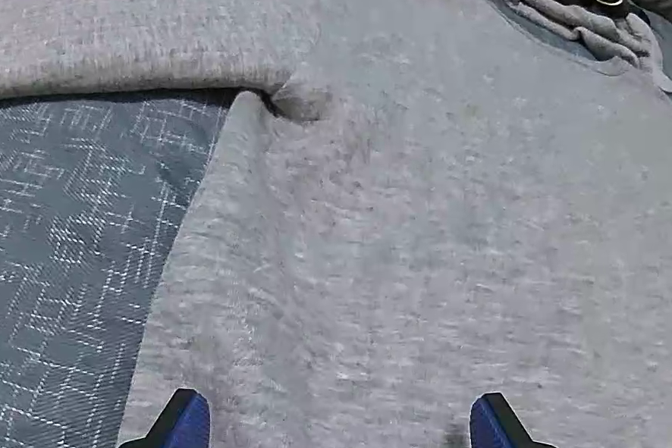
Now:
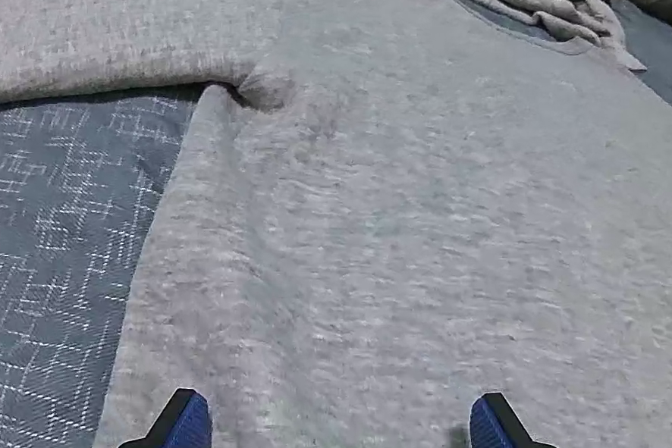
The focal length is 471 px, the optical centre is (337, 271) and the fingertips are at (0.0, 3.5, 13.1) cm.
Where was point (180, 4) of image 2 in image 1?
[214, 0]
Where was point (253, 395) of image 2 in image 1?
[272, 435]
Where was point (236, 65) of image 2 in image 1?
[271, 72]
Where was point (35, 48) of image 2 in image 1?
[58, 39]
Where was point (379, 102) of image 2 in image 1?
[418, 120]
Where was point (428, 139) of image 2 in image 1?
[466, 164]
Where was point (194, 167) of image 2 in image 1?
[226, 183]
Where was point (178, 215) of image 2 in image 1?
[203, 232]
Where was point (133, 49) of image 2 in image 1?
[162, 48]
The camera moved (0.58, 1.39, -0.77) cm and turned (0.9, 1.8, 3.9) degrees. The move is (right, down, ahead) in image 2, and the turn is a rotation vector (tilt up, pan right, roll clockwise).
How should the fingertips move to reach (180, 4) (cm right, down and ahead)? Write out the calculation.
In image 1: (214, 0)
Lens distortion: too large to triangulate
Depth ≈ 25.0 cm
Right of the camera ≈ -9.9 cm
Down from the camera ≈ -16.8 cm
Offset = (right, down, depth) - fingertips = (-9.9, -16.8, 25.0) - (0.0, 3.5, 13.1) = (-9.9, -20.3, 11.9) cm
Would closing now pinch that exact spot? no
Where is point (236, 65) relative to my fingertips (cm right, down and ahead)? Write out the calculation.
In image 1: (271, 72)
Lens distortion: too large to triangulate
Depth ≈ 20.2 cm
Right of the camera ≈ -4.7 cm
Down from the camera ≈ -9.7 cm
Offset = (right, down, depth) - fingertips = (-4.7, -9.7, 20.2) - (0.0, 3.5, 13.1) = (-4.7, -13.2, 7.1) cm
Would closing now pinch that exact spot? no
